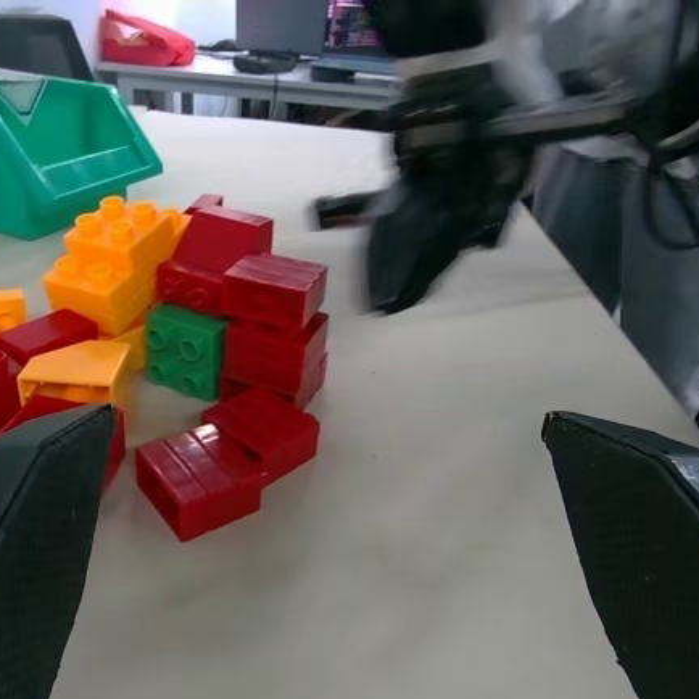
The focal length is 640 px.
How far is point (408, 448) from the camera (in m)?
0.226
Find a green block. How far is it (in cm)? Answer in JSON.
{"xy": [182, 339], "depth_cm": 22.9}
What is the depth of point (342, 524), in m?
0.191
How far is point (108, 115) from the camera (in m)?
0.439
